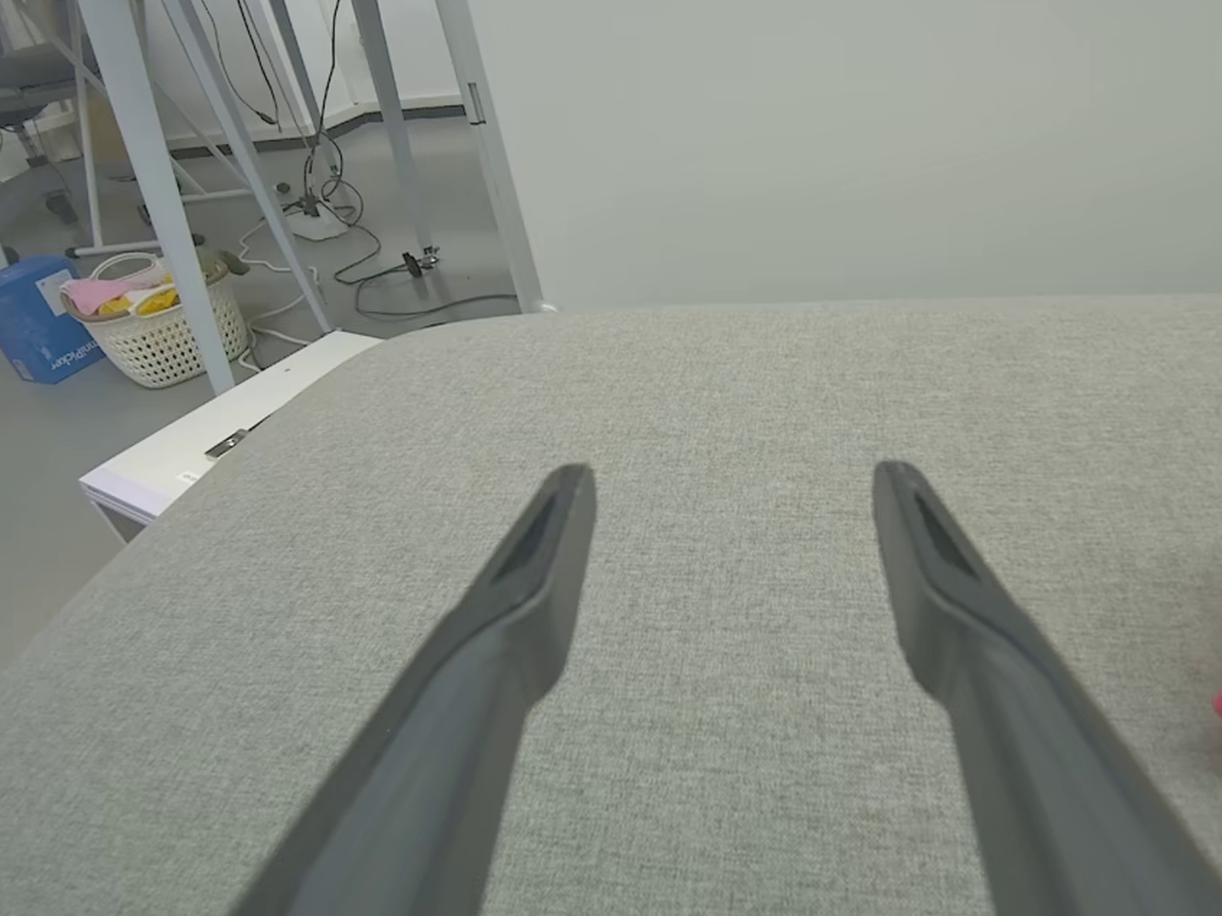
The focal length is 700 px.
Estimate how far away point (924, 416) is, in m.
0.30
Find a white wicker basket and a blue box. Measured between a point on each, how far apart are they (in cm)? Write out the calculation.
White wicker basket: pixel (144, 341), depth ≈ 122.0 cm
Blue box: pixel (16, 297), depth ≈ 126.4 cm
Offset across the image ≈ 31.2 cm
Depth offset = 126.4 - 122.0 = 4.4 cm
Total distance = sqrt(offset across the image^2 + depth offset^2) = sqrt(31.2^2 + 4.4^2) = 31.5 cm
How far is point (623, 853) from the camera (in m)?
0.18
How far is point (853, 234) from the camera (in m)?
0.63
